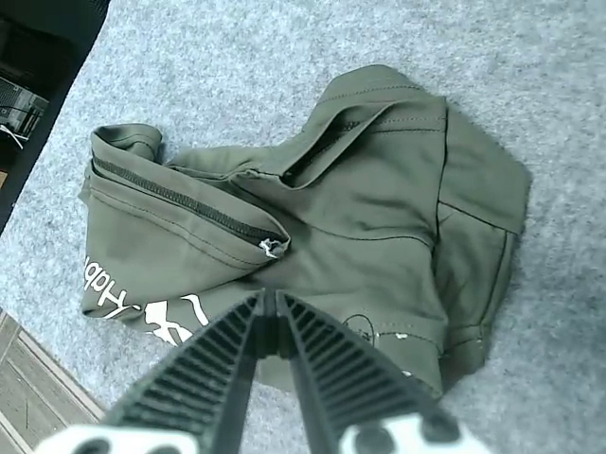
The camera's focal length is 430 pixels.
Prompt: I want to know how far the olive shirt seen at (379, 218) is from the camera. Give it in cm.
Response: About 23.6 cm.

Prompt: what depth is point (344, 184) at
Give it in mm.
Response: It's roughly 245 mm from the lens.

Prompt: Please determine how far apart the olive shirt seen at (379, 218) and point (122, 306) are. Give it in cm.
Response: I get 17.3 cm.

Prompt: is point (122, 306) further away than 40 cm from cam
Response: no

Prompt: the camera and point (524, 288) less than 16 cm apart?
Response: no

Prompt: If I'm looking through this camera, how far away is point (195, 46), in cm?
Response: Close to 32.4 cm.

